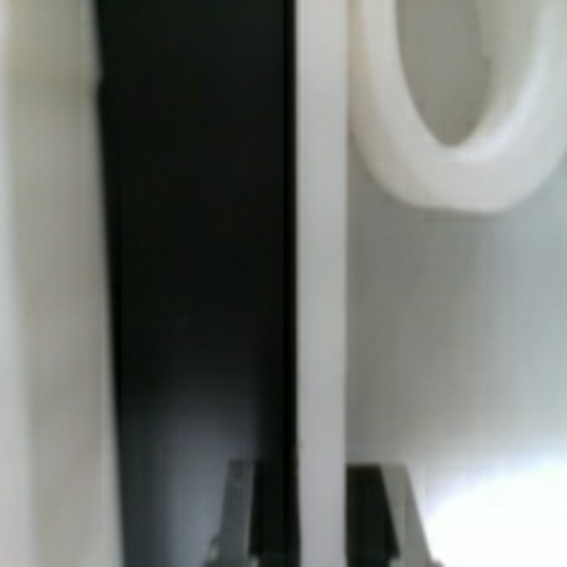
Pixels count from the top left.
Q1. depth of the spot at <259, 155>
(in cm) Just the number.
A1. 9.0

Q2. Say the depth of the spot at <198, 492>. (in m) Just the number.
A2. 0.095

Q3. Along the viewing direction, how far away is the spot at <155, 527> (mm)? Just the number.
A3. 95

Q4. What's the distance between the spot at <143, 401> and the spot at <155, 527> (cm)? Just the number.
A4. 1.8

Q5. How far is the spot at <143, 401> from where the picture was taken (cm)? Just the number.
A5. 9.3

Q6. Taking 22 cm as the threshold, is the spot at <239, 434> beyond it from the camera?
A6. no

